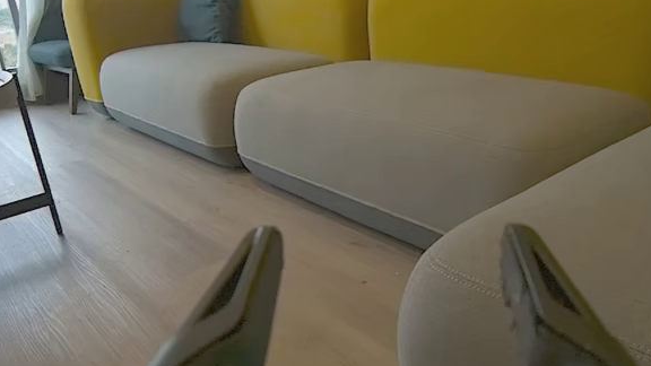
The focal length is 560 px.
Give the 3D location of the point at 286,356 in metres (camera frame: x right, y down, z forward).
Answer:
(-0.070, 0.316, 1.036)

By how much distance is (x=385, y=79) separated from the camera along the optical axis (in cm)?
150.6

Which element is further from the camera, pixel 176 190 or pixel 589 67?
pixel 176 190

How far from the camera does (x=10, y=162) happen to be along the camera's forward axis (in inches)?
89.57

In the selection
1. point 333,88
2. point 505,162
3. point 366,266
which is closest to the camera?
point 505,162

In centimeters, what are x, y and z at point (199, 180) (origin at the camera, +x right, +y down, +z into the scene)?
(-41.4, -1.1, 192.1)

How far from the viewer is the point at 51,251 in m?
1.550

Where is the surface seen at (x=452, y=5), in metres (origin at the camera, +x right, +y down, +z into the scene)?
(0.385, -0.548, 1.653)

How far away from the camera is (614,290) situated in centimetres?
50.0

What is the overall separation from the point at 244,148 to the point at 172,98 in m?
0.457

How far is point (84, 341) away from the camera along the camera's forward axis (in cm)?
116.1

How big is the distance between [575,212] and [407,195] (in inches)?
23.76

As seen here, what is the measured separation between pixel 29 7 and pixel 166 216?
2.137m

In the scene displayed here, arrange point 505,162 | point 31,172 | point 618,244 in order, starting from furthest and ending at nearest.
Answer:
1. point 31,172
2. point 505,162
3. point 618,244

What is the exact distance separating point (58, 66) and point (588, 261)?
3039 mm

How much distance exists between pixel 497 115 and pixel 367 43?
3.444 feet

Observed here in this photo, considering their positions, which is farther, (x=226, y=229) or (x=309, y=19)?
(x=309, y=19)

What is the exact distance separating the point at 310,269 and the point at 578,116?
68.7cm

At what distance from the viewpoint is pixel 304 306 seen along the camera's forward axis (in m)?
1.184

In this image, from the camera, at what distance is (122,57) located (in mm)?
2434

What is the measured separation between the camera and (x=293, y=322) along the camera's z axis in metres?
1.133

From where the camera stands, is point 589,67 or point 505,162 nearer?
point 505,162

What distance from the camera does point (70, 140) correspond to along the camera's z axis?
250.3 cm
